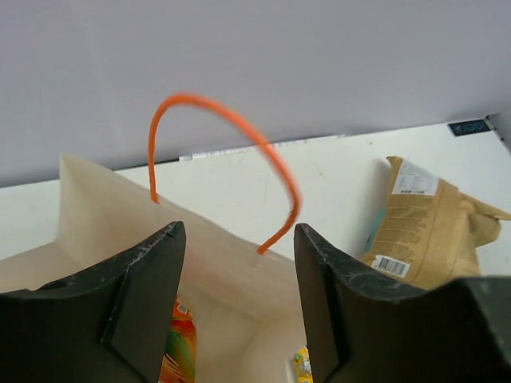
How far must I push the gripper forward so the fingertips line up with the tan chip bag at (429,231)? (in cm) 14.7 centimetres.
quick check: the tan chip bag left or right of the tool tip Right.
